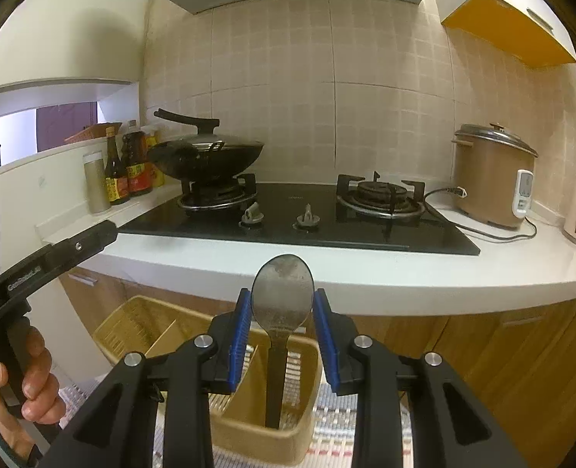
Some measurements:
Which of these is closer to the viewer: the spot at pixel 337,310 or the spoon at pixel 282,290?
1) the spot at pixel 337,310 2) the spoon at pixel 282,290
2) the spoon at pixel 282,290
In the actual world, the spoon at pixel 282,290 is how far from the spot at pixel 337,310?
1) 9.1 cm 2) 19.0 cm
2) 19.0 cm
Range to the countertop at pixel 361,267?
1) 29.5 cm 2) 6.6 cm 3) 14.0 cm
1) 29.5 cm
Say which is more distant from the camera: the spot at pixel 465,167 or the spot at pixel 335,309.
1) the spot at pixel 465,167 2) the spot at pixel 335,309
1) the spot at pixel 465,167
